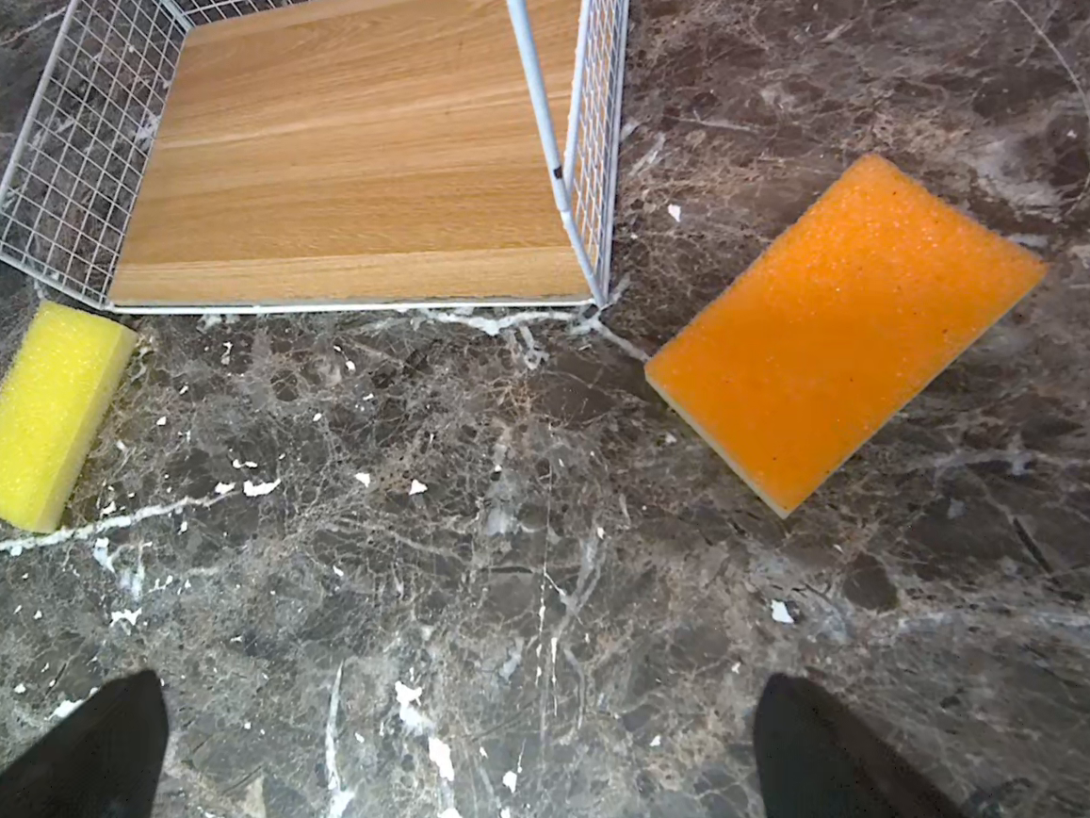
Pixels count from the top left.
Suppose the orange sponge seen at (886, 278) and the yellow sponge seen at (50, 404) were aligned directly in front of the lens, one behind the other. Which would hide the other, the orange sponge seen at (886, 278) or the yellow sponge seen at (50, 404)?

the orange sponge

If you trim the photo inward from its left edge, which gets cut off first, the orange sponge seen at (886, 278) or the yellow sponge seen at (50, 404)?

the yellow sponge

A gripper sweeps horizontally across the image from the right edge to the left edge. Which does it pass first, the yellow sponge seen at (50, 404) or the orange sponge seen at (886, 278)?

the orange sponge

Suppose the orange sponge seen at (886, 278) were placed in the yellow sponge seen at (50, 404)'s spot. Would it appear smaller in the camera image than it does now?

yes

